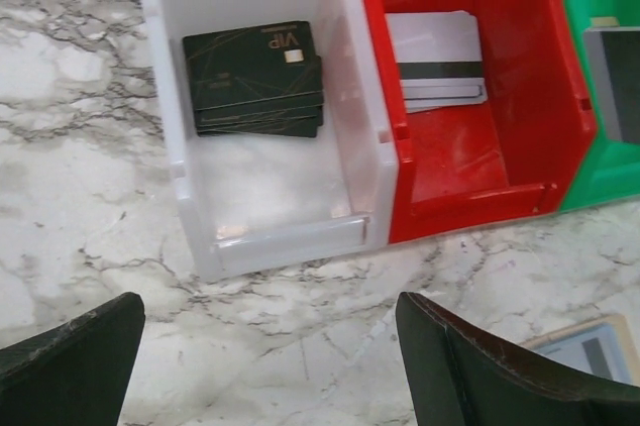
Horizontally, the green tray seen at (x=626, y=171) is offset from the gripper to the right.
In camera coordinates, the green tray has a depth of 11.1 inches.
